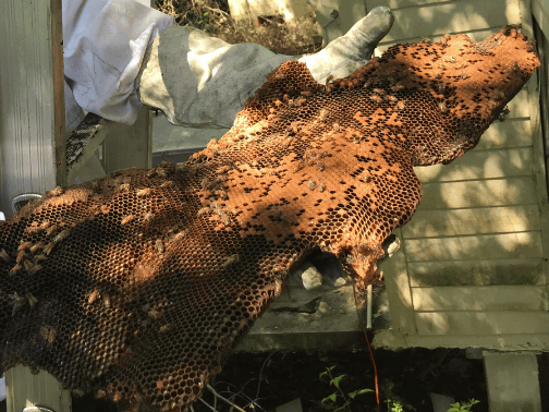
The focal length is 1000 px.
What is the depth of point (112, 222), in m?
1.28
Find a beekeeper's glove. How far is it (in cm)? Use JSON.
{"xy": [238, 69], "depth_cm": 159.4}
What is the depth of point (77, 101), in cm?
175.1
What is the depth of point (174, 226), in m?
1.27
